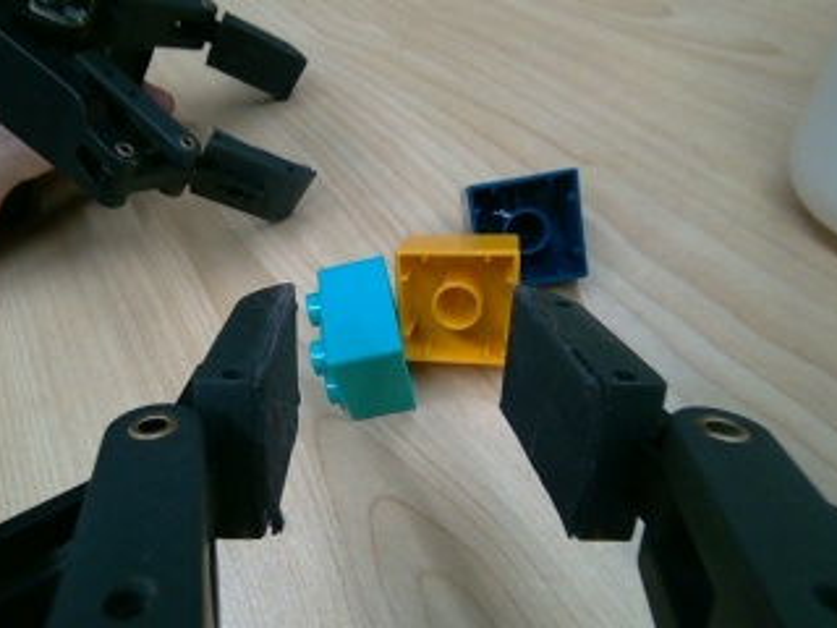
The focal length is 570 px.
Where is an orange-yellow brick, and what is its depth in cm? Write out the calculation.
Position in the image: (456, 268)
Endpoints: (457, 236), (457, 362)
Size in the image = 362 - 236 = 126 px
Physical size ≈ 3.4 cm
Distance = focal length · physical size / size in the image = 570 · 3.4 / 126 = 15.4 cm
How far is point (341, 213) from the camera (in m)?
0.21
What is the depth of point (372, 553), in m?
0.14
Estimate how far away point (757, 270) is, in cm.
16.5
